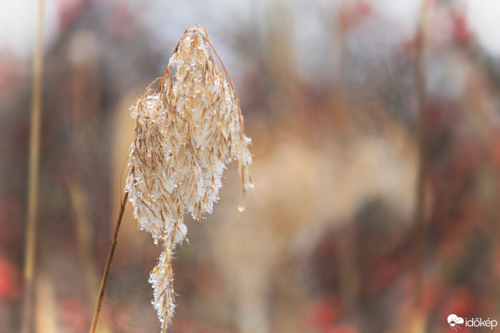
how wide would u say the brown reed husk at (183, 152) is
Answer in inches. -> It's about 3.4 in across.
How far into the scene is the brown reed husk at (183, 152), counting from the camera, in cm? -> I'd estimate 28.1 cm.
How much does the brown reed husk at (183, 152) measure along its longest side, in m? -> Looks like 0.220 m.
